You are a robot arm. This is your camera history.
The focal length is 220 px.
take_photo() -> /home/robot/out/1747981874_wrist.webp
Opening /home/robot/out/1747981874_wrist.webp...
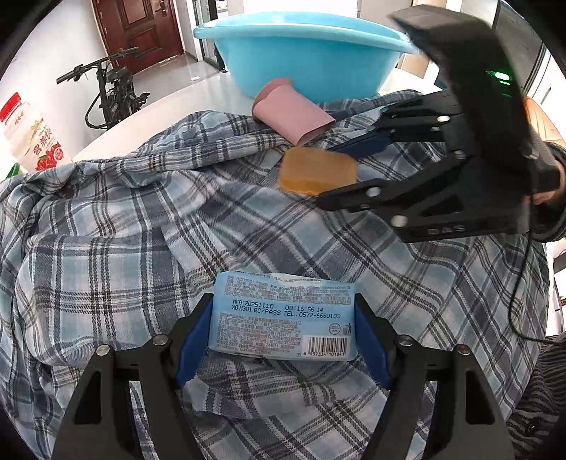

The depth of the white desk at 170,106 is 264 mm.
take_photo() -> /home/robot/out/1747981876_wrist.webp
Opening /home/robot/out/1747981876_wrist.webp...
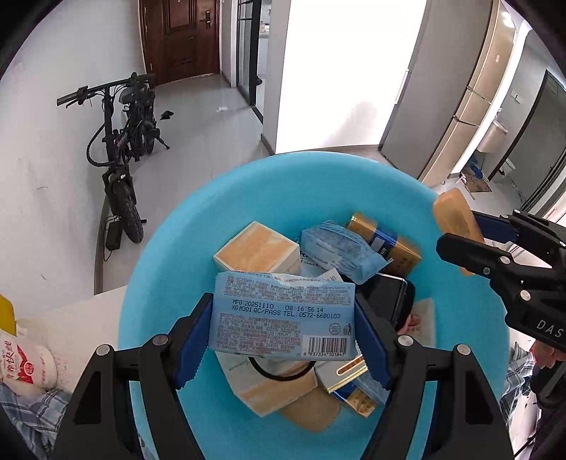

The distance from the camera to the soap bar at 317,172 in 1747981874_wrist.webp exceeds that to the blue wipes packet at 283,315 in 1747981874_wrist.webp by 61 mm.
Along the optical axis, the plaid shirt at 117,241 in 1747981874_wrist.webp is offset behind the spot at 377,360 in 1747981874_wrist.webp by 69 mm.
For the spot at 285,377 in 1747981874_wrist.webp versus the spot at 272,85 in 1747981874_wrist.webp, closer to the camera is the spot at 285,377 in 1747981874_wrist.webp.
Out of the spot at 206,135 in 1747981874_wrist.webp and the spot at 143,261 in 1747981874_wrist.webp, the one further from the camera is the spot at 206,135 in 1747981874_wrist.webp.
